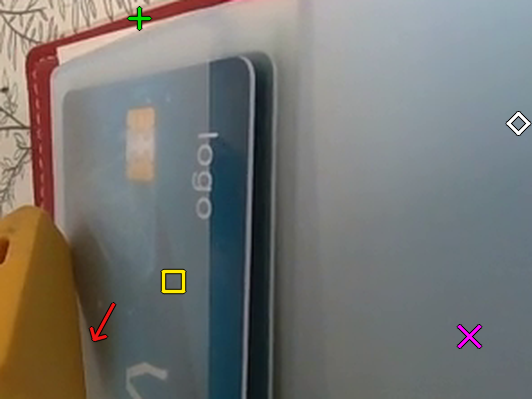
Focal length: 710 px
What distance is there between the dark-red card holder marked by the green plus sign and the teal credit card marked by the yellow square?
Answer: The dark-red card holder marked by the green plus sign and the teal credit card marked by the yellow square sit about 45mm from each other.
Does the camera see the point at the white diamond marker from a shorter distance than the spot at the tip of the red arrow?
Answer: yes
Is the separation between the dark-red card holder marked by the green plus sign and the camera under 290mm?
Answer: yes
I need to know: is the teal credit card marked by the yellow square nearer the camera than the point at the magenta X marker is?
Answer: no
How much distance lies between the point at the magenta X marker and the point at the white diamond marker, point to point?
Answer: distance from the point at the magenta X marker to the point at the white diamond marker is roughly 22mm
